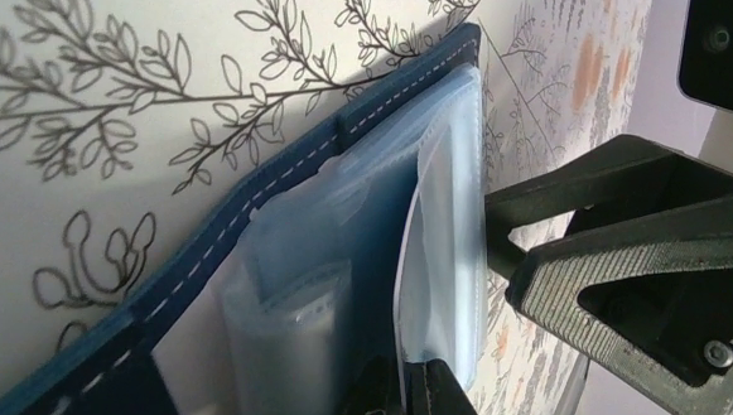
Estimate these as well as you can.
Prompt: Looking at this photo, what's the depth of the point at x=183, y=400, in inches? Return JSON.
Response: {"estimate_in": 2.8}

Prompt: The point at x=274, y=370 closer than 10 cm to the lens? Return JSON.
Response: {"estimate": true}

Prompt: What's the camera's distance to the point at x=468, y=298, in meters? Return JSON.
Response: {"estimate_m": 0.141}

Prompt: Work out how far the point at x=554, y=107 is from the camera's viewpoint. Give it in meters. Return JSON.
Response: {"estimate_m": 0.231}

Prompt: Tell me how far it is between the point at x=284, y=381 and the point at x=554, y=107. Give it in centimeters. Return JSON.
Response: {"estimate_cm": 18.9}

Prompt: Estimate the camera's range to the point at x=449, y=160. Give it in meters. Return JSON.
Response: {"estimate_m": 0.118}

